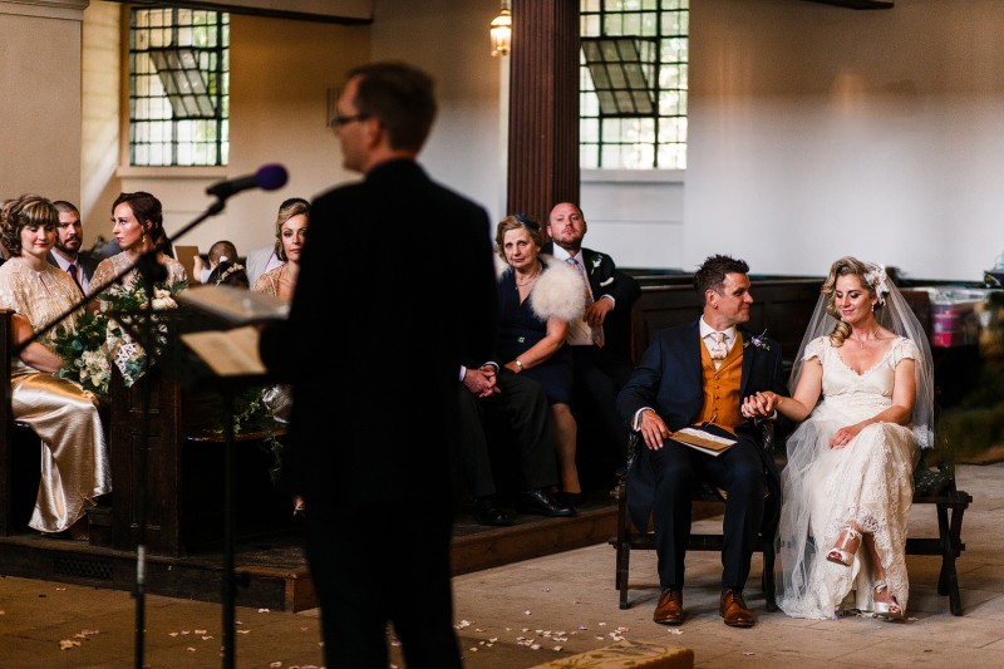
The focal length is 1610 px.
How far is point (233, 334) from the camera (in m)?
3.527
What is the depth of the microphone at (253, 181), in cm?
372.7
